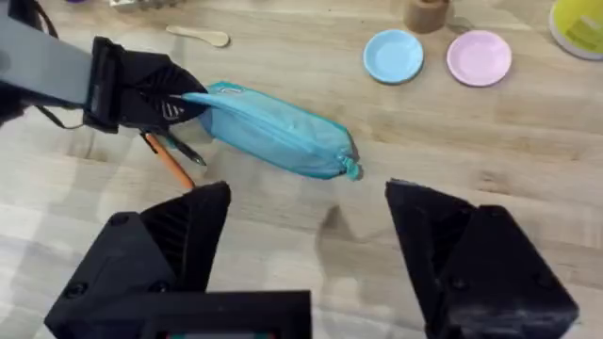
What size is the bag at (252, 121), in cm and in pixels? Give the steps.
Real size ≈ 22.5 cm
Opposite edges: (185, 94), (357, 165)
Apparent size = √((357 − 185)² + (165 − 94)²) = 186 px
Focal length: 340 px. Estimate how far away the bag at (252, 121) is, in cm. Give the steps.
Depth = focal length × real size / apparent size = 340 × 22.5 / 186 = 41.1 cm
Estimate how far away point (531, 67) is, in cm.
45.0
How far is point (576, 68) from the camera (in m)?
0.440
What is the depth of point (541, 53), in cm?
45.2
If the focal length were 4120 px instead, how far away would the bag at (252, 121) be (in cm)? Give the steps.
Depth = focal length × real size / apparent size = 4120 × 22.5 / 186 = 498.4 cm
